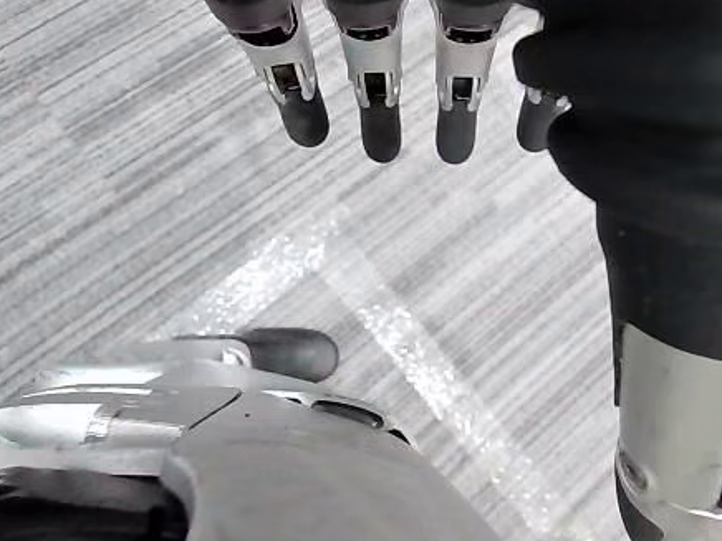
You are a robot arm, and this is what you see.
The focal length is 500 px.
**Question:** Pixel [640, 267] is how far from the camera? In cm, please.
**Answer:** Close to 6.6 centimeters.

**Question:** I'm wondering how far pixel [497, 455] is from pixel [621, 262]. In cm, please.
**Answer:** They're about 58.0 centimeters apart.

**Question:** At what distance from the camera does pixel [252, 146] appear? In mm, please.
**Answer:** I'd estimate 592 millimeters.

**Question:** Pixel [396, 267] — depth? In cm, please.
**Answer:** Around 59.5 centimeters.

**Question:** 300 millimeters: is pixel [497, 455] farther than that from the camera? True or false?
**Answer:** true

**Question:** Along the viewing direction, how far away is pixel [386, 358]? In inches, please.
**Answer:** It's about 23.0 inches away.

